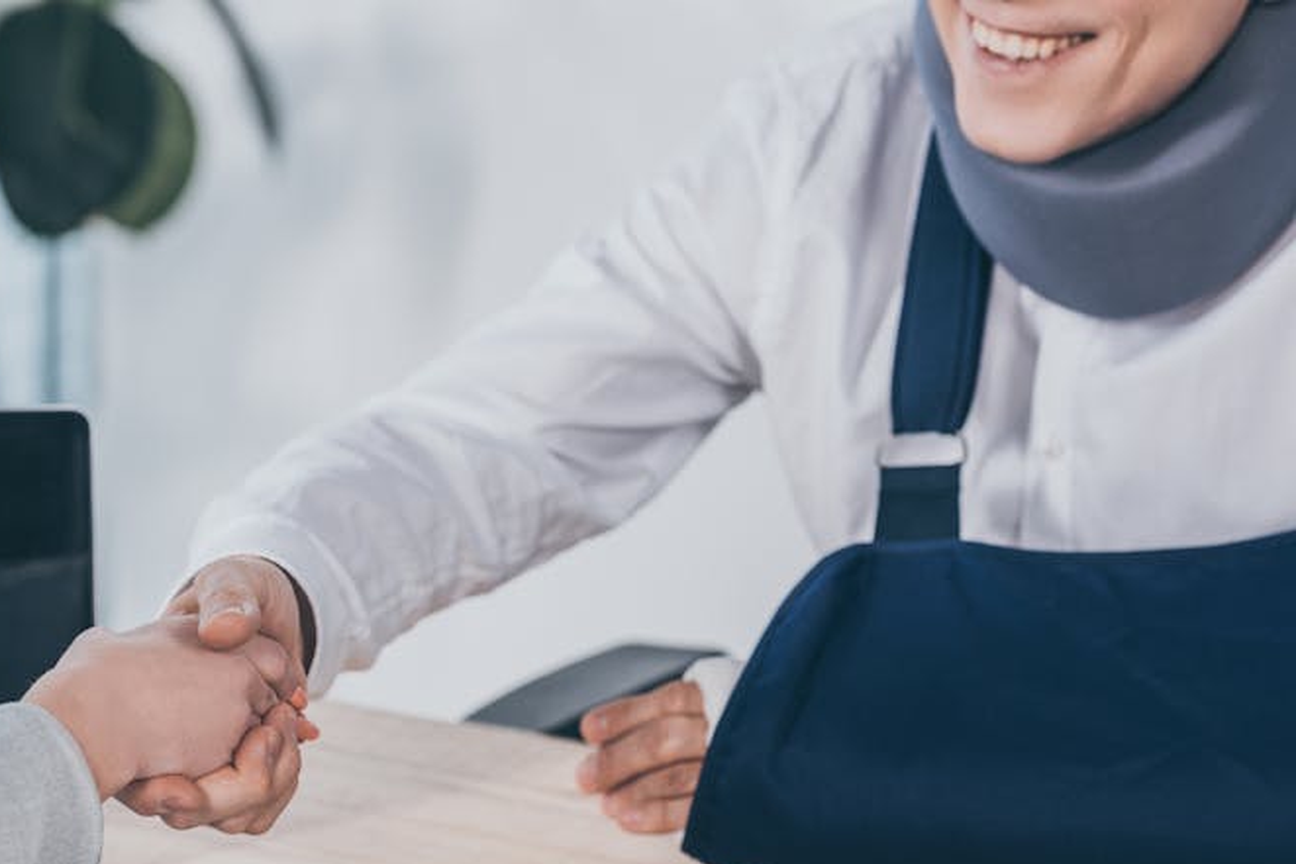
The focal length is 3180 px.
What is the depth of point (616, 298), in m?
1.995
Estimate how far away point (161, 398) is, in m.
3.421
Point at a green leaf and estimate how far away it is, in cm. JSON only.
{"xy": [161, 159], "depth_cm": 302.3}
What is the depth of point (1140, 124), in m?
1.810
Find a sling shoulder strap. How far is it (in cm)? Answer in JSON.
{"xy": [932, 367], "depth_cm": 184.3}
